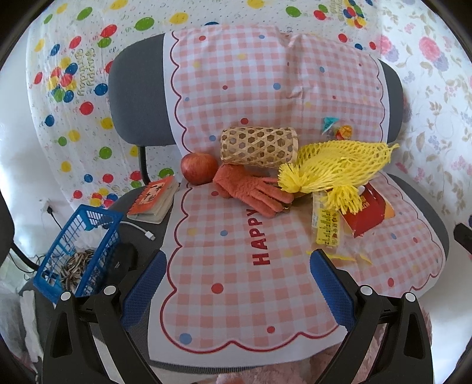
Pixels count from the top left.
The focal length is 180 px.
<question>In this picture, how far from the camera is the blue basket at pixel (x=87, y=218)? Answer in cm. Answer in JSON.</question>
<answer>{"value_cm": 23.5}</answer>
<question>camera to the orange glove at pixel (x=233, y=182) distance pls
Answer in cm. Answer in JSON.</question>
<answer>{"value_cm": 32.1}</answer>
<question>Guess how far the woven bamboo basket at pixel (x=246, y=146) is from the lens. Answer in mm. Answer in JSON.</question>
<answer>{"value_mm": 303}</answer>
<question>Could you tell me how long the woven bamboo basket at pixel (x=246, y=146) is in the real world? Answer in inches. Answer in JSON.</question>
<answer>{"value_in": 5.3}</answer>
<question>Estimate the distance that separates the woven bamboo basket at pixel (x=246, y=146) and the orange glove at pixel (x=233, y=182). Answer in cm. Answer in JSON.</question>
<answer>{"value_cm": 6.7}</answer>
